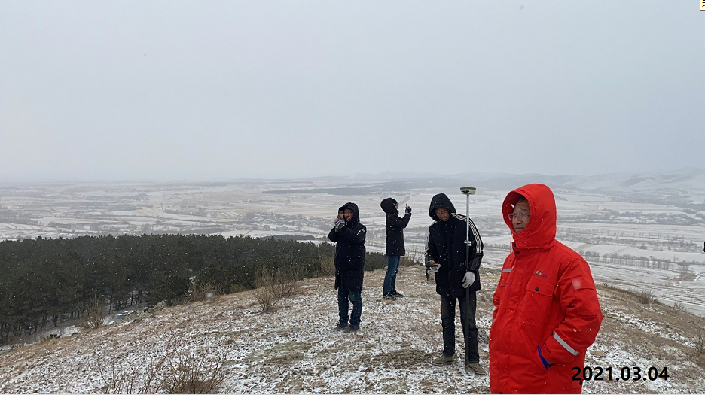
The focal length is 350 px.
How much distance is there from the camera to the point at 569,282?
2021 millimetres

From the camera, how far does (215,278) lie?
10781 millimetres

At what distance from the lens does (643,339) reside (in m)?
5.94

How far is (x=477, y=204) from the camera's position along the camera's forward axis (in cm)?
5334

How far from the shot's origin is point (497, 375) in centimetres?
236

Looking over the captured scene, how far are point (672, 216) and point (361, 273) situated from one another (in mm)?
69464

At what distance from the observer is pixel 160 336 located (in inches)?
242

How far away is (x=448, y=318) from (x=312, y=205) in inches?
2858

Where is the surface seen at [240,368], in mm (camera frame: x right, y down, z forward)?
(-1445, 2209, 4551)

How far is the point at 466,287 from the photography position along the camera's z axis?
392 cm

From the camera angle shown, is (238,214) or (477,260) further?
(238,214)

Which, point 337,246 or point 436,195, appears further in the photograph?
point 337,246

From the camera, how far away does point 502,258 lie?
92.3 feet

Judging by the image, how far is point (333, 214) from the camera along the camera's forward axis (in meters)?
61.7

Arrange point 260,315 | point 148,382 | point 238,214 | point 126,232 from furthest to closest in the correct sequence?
point 238,214, point 126,232, point 260,315, point 148,382

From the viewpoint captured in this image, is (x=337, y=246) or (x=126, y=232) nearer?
(x=337, y=246)

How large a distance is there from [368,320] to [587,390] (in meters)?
3.28

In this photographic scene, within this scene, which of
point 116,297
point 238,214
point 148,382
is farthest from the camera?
point 238,214

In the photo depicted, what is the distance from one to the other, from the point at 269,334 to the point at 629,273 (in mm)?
30214

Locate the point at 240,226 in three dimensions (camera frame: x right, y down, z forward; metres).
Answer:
(-15.85, 4.16, 49.91)

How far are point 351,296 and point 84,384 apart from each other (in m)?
3.65

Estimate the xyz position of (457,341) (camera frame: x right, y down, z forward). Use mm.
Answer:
(1579, 2174, 5293)

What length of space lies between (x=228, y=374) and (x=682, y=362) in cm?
635
